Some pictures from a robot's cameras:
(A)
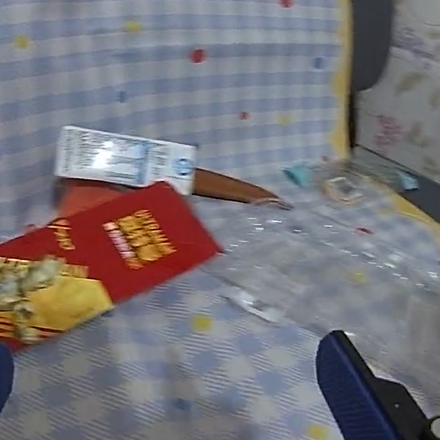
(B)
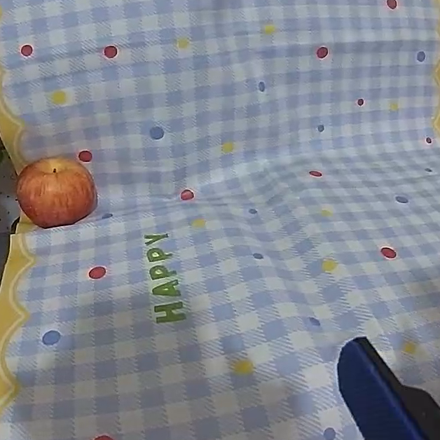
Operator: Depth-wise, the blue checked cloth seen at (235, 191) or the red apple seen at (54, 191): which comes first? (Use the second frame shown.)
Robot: red apple
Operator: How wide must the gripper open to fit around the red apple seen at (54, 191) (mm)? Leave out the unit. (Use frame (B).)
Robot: 82
